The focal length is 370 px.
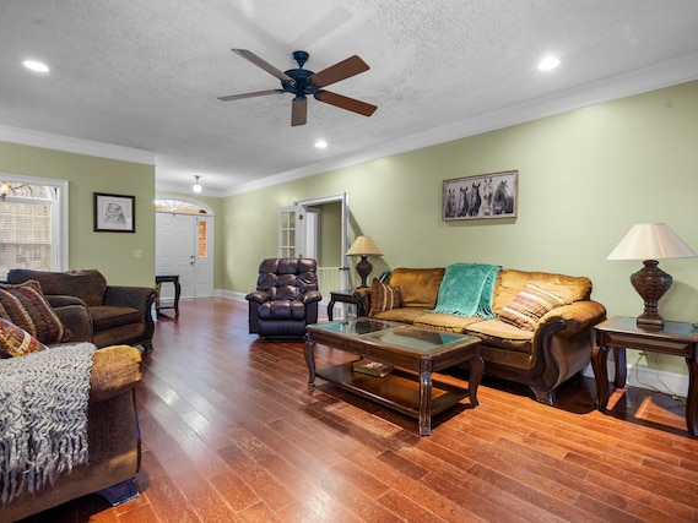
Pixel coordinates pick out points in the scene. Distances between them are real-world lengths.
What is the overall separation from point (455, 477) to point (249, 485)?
101 cm

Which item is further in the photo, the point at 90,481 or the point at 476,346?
the point at 476,346

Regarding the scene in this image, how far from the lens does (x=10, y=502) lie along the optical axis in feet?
4.47

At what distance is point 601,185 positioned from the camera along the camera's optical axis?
330 centimetres

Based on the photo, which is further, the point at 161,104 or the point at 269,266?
the point at 269,266

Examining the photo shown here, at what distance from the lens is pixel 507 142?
390cm

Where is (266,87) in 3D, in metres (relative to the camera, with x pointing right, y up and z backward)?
(-0.76, 1.60, -3.38)

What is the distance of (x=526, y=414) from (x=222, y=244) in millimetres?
7609

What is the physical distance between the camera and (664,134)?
2.99 metres

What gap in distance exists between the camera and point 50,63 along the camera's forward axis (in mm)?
2906

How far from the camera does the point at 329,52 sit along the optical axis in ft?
9.02

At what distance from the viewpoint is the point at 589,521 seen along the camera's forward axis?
1560 millimetres

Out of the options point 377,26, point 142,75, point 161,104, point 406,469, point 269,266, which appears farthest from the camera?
point 269,266

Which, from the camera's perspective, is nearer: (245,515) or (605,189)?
(245,515)

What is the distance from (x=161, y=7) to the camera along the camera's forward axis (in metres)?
2.26

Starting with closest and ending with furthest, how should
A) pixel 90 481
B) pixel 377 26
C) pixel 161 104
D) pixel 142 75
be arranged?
pixel 90 481 < pixel 377 26 < pixel 142 75 < pixel 161 104

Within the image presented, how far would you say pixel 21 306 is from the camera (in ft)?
7.97

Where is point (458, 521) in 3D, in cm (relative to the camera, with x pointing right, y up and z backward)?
(45, -109, -155)

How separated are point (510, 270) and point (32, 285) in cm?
423

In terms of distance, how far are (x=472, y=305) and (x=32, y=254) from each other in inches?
227

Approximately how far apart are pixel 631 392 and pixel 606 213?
1.50m

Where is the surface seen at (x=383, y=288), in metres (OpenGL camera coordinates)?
(0.38, -0.30, -4.15)

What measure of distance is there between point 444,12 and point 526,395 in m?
2.81
